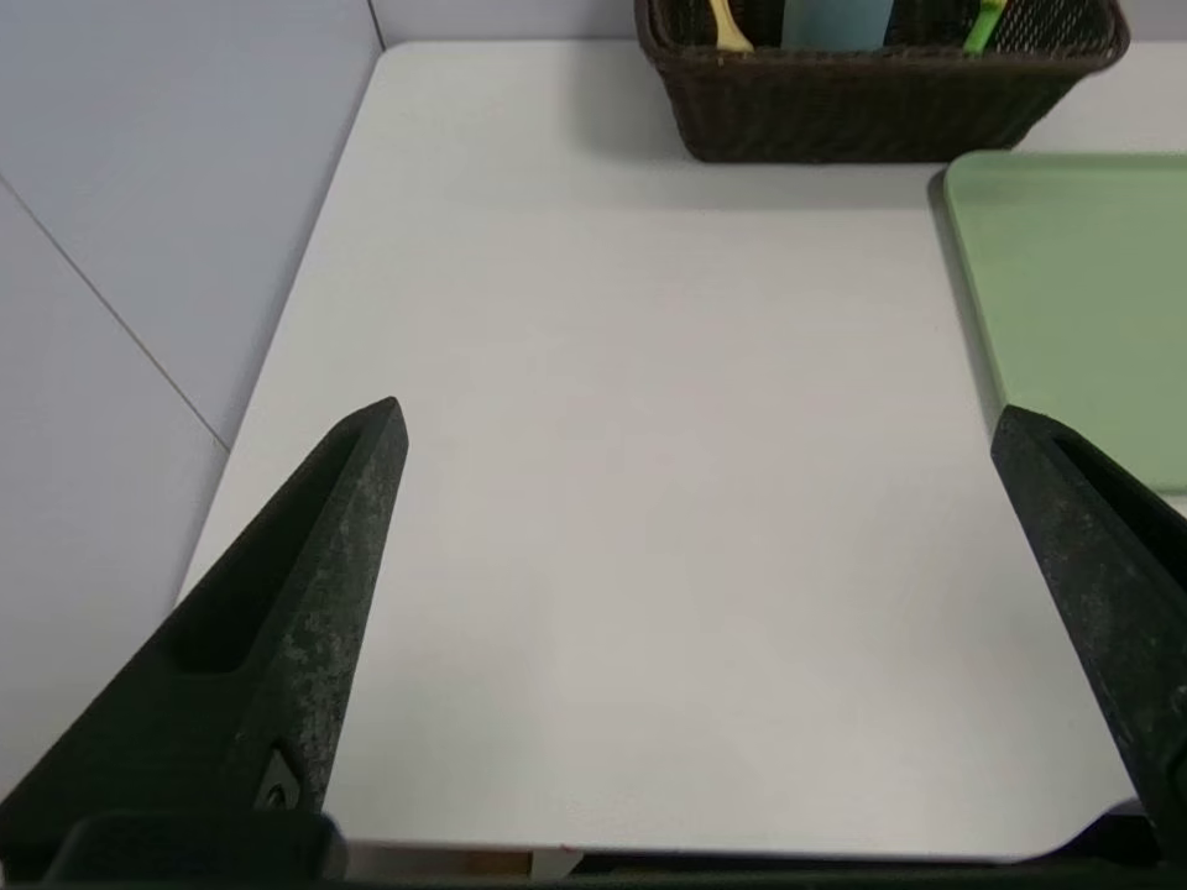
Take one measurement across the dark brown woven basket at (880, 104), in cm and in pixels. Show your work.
Actual size ~ 24.7 cm
Opposite edges: (662, 82), (1078, 82)
Size in pixels = 1078 - 662 = 416 px
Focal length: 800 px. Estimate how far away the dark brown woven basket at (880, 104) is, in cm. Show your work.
Distance from the camera = focal length * actual size / size in pixels = 800 * 24.7 / 416 = 47.5 cm
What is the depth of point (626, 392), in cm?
45.5
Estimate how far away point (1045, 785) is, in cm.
33.3
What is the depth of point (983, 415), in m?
0.439
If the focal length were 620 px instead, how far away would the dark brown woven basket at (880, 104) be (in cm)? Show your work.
Distance from the camera = focal length * actual size / size in pixels = 620 * 24.7 / 416 = 36.8 cm
